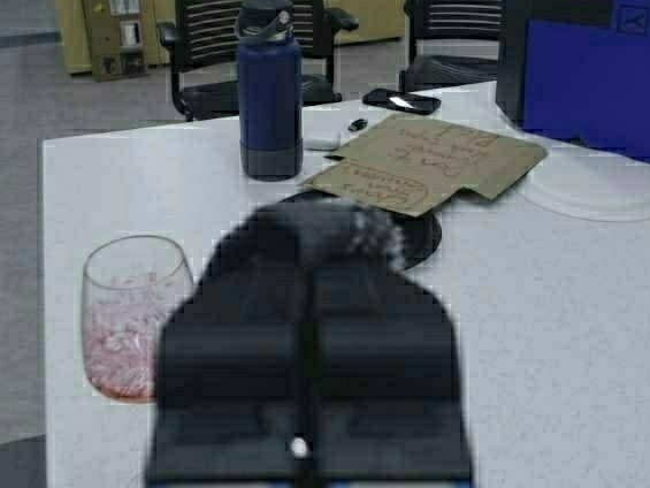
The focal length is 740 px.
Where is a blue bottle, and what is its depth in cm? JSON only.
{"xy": [268, 56], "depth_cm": 92.5}
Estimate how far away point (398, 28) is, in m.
4.43
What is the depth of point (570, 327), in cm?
72.2
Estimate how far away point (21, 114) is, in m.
3.57
